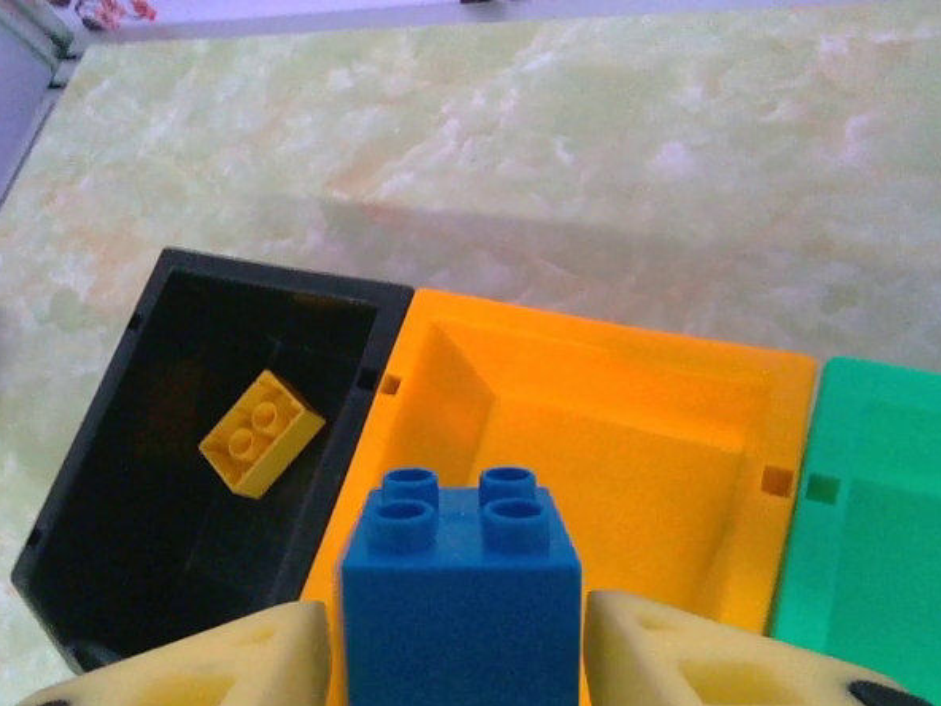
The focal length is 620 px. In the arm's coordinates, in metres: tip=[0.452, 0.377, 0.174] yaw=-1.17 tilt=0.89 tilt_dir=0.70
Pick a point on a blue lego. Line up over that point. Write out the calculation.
Blue lego: pixel (461, 576)
Where the gripper would land: (454, 625)
Error right in the picture ~ 0.007 m
Error up in the picture ~ 0.006 m
Picture right, in the arm's axes = (cos(yaw), sin(yaw)) = (cos(-1.17), sin(-1.17)) = (0.390, -0.921)
Picture up, in the arm's axes = (-sin(yaw), cos(yaw)) = (0.921, 0.390)
Move = error right * picture right + error up * picture up = 0.007 * (0.390, -0.921) + 0.006 * (0.921, 0.390) = (0.008, -0.004) m
New position = tip + move = (0.452, 0.377) + (0.008, -0.004) = (0.460, 0.373) m
Distance to move = sqrt(0.008**2 + (-0.004)**2) = 0.009 m
Lined up already (within 0.02 m)? 0.009 < 0.02, so yes
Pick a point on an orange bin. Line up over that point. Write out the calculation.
Orange bin: pixel (663, 438)
Where the gripper would land: (454, 625)
Error right in the picture ~ 0.032 m
Error up in the picture ~ 0.069 m
Picture right, in the arm's axes = (cos(yaw), sin(yaw)) = (cos(-1.17), sin(-1.17)) = (0.390, -0.921)
Picture up, in the arm's axes = (-sin(yaw), cos(yaw)) = (0.921, 0.390)
Move = error right * picture right + error up * picture up = 0.032 * (0.390, -0.921) + 0.069 * (0.921, 0.390) = (0.076, -0.003) m
New position = tip + move = (0.452, 0.377) + (0.076, -0.003) = (0.528, 0.374) m
Distance to move = sqrt(0.076**2 + (-0.003)**2) = 0.076 m
Lined up already (within 0.02 m)? 0.076 >= 0.02, so no
